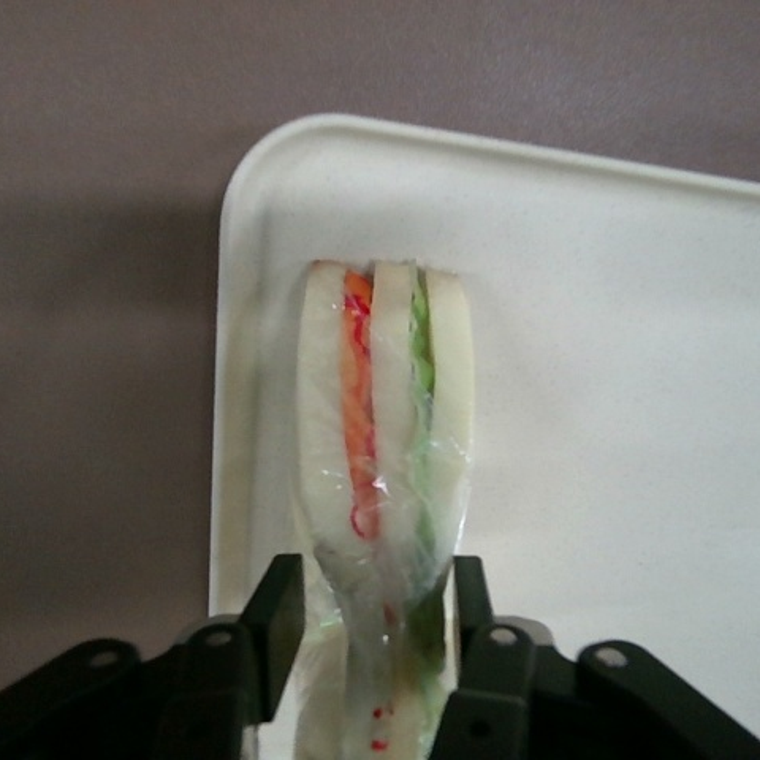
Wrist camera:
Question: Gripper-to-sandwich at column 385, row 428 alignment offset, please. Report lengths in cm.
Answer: right by 0 cm, up by 4 cm

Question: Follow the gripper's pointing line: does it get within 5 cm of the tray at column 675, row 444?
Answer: no

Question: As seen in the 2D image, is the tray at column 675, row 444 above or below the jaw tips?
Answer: above

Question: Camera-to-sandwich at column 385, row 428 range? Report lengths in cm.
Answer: roughly 15 cm

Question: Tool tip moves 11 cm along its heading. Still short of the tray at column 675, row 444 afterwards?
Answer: no

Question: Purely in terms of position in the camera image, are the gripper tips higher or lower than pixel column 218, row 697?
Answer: higher

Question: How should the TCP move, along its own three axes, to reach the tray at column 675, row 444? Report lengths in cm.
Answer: right by 11 cm, up by 2 cm, forward by 7 cm

